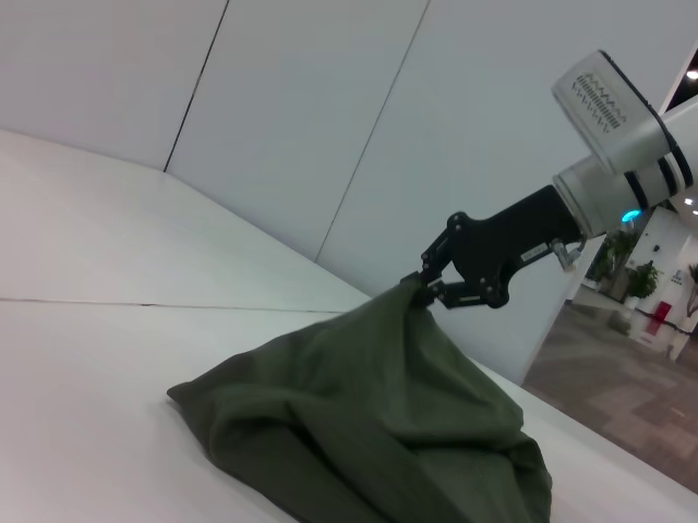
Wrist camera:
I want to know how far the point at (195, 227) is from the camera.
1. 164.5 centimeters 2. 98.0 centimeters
2. 98.0 centimeters
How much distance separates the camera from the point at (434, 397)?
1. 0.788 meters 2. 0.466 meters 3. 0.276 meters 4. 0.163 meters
2. 0.466 meters
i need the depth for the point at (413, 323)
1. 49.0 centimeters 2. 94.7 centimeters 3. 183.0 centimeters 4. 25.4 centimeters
1. 49.0 centimeters
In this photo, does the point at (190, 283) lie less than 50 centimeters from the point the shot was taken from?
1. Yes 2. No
2. No
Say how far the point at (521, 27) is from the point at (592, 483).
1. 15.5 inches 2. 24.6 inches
2. 24.6 inches
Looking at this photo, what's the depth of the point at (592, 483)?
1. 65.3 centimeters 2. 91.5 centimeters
1. 65.3 centimeters
